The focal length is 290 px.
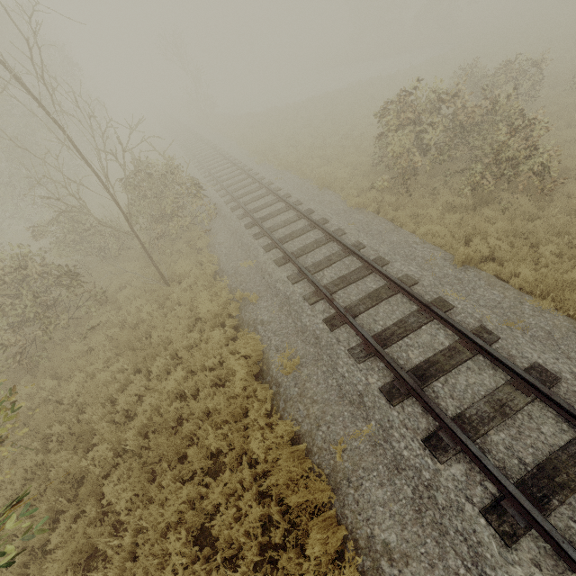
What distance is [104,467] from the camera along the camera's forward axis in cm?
613

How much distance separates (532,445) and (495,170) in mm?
7985

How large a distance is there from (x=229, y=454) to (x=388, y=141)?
1063cm

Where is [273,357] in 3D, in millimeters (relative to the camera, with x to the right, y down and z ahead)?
(-347, 1628, 6723)

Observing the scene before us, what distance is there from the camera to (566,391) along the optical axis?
4594mm

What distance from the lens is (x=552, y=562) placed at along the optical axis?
11.1 feet

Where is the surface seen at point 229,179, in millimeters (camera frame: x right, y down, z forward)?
(-3254, -5987, 15898)

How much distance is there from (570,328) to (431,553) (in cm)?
475

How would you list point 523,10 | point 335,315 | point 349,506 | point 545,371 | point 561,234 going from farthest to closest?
1. point 523,10
2. point 561,234
3. point 335,315
4. point 545,371
5. point 349,506

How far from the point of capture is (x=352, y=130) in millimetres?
18297

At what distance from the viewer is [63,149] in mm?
20906

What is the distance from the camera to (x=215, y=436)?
580 centimetres

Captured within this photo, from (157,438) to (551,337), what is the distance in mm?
8037

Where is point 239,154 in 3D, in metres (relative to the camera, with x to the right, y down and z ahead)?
(-3.28, -9.11, 19.62)

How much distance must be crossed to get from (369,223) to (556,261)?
4881 millimetres

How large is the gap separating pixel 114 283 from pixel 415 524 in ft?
37.8

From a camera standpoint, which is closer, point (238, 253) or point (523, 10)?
point (238, 253)

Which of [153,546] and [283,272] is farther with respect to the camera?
[283,272]

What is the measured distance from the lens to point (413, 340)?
5926 mm

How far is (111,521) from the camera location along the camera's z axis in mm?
5469

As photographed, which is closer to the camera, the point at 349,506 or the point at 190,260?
the point at 349,506

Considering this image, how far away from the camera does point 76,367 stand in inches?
336

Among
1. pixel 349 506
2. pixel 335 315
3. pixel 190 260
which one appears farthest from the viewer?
pixel 190 260
